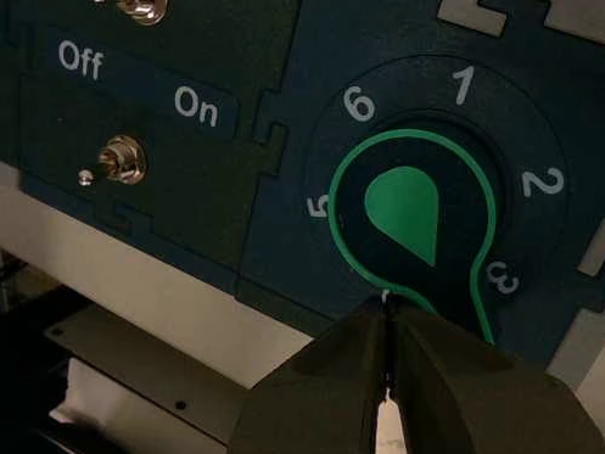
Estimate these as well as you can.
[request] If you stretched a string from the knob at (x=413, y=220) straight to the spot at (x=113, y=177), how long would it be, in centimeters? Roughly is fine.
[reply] roughly 11 centimeters
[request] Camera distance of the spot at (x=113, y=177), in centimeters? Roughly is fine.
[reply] Depth: 18 centimeters.
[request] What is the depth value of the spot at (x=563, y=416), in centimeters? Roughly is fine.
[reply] 7 centimeters, roughly.
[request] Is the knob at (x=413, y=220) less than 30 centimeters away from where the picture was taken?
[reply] Yes
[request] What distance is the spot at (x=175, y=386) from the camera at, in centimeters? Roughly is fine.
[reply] Looks like 49 centimeters.
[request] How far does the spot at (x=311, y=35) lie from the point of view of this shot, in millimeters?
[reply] About 142 millimeters.
